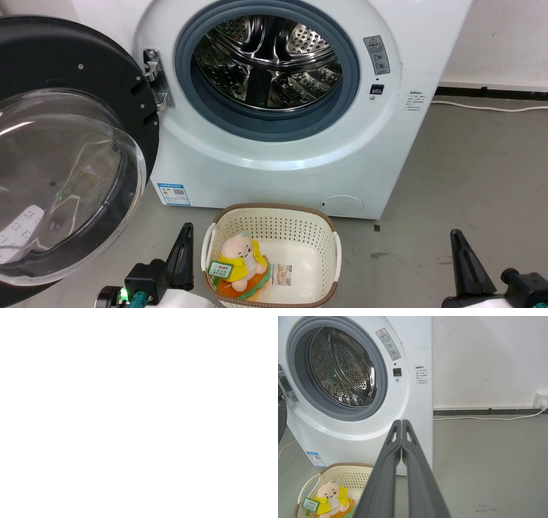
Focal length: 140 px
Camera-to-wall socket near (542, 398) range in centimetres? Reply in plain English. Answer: Somewhere near 88.2 cm.
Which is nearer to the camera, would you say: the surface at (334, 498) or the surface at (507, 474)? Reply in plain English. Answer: The nearer one is the surface at (334, 498).
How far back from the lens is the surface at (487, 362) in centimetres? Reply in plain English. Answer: About 82.3 cm.
